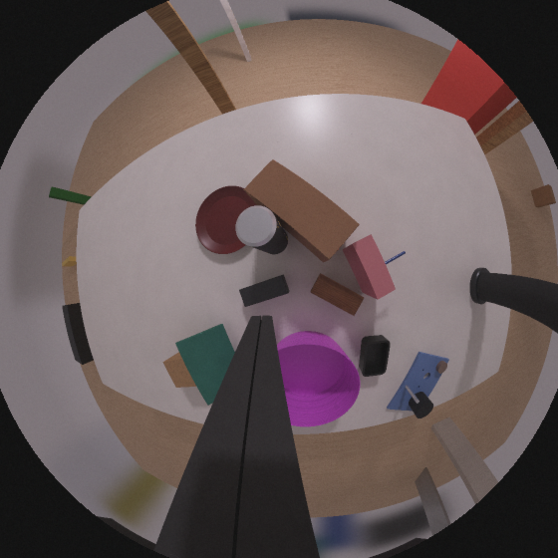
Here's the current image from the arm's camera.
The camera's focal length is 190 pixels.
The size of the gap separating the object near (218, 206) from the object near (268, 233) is 1.1 cm.
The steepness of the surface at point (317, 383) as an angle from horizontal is 0°.
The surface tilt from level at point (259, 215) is 0°.
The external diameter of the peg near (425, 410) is 5.0 cm.
